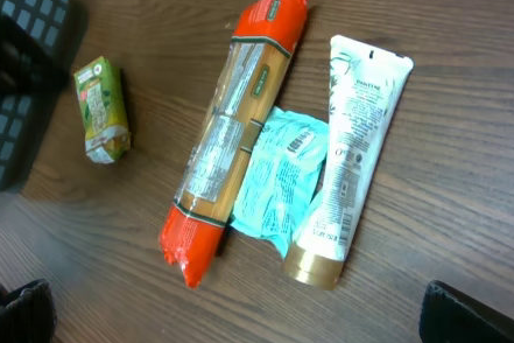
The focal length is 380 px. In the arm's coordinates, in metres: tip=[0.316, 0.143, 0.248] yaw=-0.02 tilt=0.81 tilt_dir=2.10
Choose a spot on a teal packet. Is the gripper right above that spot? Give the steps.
Teal packet: at (289, 152)
Going straight down, the gripper lands at: (382, 269)
Offset right in the image ≈ -0.070 m
Offset up in the image ≈ 0.104 m
Image right, in the arm's axes = (cos(yaw), sin(yaw)) = (cos(-0.02), sin(-0.02)) = (1.000, -0.020)
Image up, in the arm's axes = (-sin(yaw), cos(yaw)) = (0.020, 1.000)
Move = offset right × image right + offset up × image up = -0.070 × (1.000, -0.020) + 0.104 × (0.020, 1.000) = (-0.068, 0.105) m
Target = tip + move = (0.316, 0.143) + (-0.068, 0.105) = (0.248, 0.248) m
Length of the move = √((-0.068)² + 0.105²) = 0.125 m
Lined up (within 0.02 m)? 0.125 ≥ 0.02, so no
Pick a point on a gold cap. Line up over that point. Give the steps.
Gold cap: at (312, 268)
Going straight down, the gripper lands at: (382, 269)
Offset right in the image ≈ -0.047 m
Offset up in the image ≈ 0.001 m
Image right, in the arm's axes = (cos(yaw), sin(yaw)) = (cos(-0.02), sin(-0.02)) = (1.000, -0.020)
Image up, in the arm's axes = (-sin(yaw), cos(yaw)) = (0.020, 1.000)
Move = offset right × image right + offset up × image up = -0.047 × (1.000, -0.020) + 0.001 × (0.020, 1.000) = (-0.047, 0.002) m
Target = tip + move = (0.316, 0.143) + (-0.047, 0.002) = (0.269, 0.145) m
Length of the move = √((-0.047)² + 0.002²) = 0.047 m
Lined up already (within 0.02 m)? 0.047 ≥ 0.02, so no
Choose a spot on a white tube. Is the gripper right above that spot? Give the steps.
White tube: at (370, 71)
Going straight down, the gripper lands at: (382, 269)
Offset right in the image ≈ 0.008 m, ignoring height (the point only appears left of the landing spot because of the viewpoint)
Offset up in the image ≈ 0.161 m
Image right, in the arm's axes = (cos(yaw), sin(yaw)) = (cos(-0.02), sin(-0.02)) = (1.000, -0.020)
Image up, in the arm's axes = (-sin(yaw), cos(yaw)) = (0.020, 1.000)
Move = offset right × image right + offset up × image up = 0.008 × (1.000, -0.020) + 0.161 × (0.020, 1.000) = (0.011, 0.161) m
Target = tip + move = (0.316, 0.143) + (0.011, 0.161) = (0.327, 0.304) m
Length of the move = √(0.011² + 0.161²) = 0.161 m
Lined up (within 0.02 m)? 0.161 ≥ 0.02, so no
